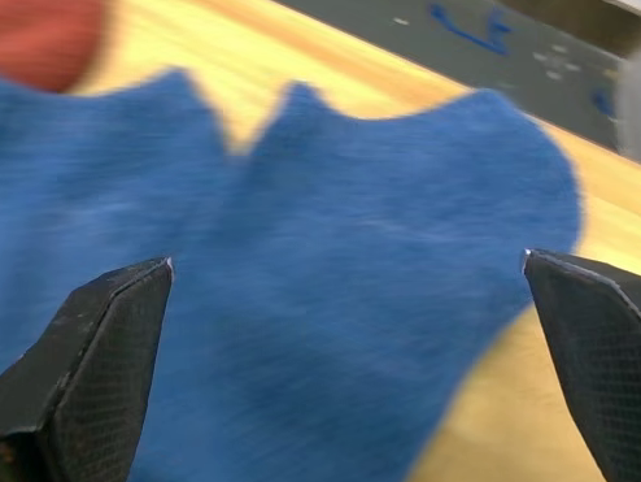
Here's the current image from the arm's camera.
The distance from the camera to the surface at (287,481) is 11.5cm.
From the lens, the surface at (343,318) is about 12.9cm away.
The camera's distance to the surface at (454,166) comes out to 15.8cm.
